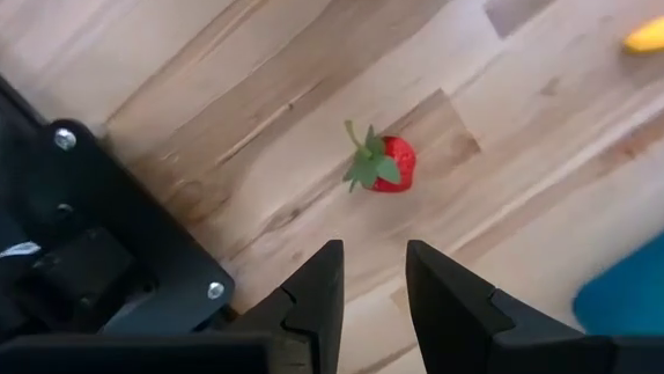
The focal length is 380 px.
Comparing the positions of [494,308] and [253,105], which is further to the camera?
[253,105]

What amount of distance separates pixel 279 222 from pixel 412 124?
9.5cm

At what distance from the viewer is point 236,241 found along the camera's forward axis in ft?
0.736

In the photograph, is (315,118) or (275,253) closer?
(315,118)

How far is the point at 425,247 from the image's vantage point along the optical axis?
9.7cm

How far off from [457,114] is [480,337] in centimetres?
16.6

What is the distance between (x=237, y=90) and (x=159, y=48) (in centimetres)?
4.4

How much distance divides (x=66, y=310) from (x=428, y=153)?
184 mm

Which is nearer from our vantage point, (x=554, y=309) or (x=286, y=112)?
(x=286, y=112)

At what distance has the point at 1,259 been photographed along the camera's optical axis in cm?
18.4

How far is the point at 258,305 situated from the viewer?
6.8cm

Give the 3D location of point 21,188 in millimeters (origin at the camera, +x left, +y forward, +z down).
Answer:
(149, 184, 1)

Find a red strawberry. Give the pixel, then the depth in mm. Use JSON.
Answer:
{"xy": [382, 166], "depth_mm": 184}

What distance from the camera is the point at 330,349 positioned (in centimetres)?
7.6

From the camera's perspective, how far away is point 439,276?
7.9cm

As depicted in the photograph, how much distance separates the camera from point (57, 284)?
0.498 feet

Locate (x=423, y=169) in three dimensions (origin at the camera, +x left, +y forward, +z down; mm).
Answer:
(-53, 214, -10)

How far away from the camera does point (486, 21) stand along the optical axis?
193 millimetres
